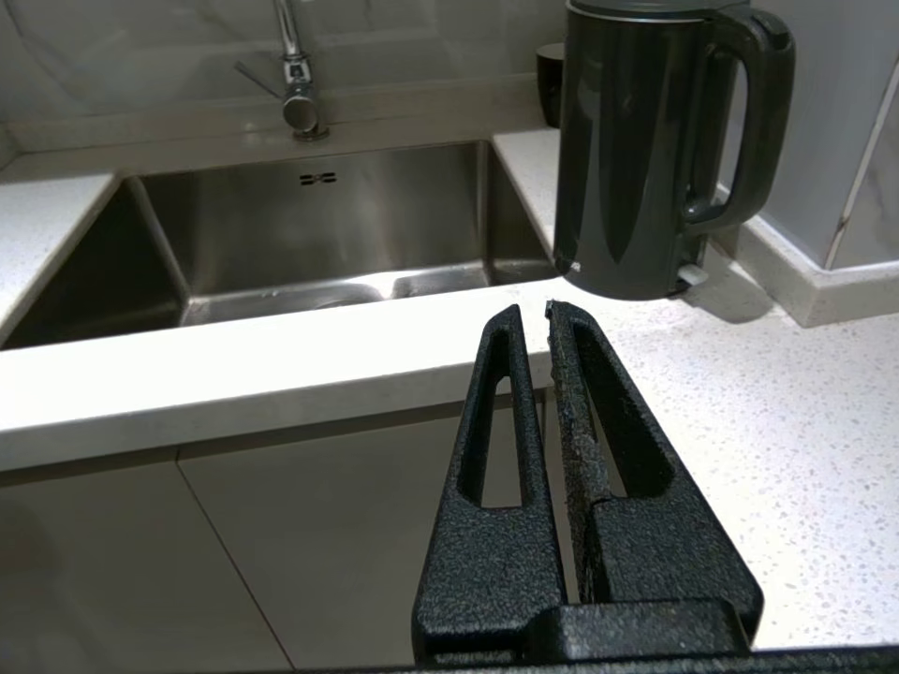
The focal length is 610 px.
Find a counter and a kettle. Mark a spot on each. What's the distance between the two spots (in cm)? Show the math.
Counter: at (832, 421), depth: about 40.1 cm
Kettle: at (634, 158), depth: about 44.2 cm
Gap across the image: about 22.5 cm
Depth gap = 44.2 - 40.1 = 4.1 cm
Distance = sqrt(gap across the image^2 + depth gap^2) = sqrt(22.5^2 + 4.1^2) = 22.9 cm
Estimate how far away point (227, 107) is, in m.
0.855
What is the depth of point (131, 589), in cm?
58.3
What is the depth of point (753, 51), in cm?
37.0
